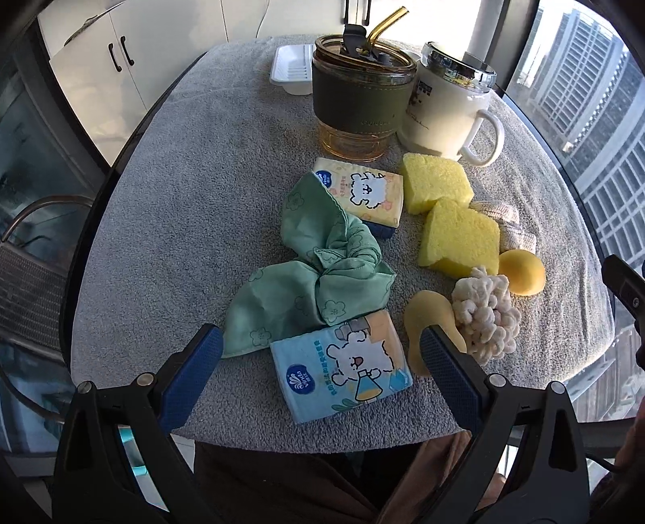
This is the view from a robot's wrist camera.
How far apart are the worktop at (202, 169) and the blue tissue pack at (343, 363) in real space, point to point? Tell me briefly. Answer: 0.224m
How far apart are the tumbler at (363, 93) and the tan puff at (429, 319) in real space, point to point? Tell me briefly. Answer: 0.167m
How far apart are the yellow puff at (522, 272) and the point at (468, 374) in real space, point to point? Tell me briefly. Answer: 0.142m
How far apart are the green cloth at (323, 270) and the yellow tissue pack at (363, 196) in real space, point to point? Tell me briefly. Answer: 0.068m
How far apart are the point at (452, 211) and the point at (499, 338) in real space, point to point? Tell me briefly. Answer: 0.105m
How far apart are the point at (238, 77) and the point at (212, 320) in real space, point to point? Tell me briefly. Answer: 0.387m
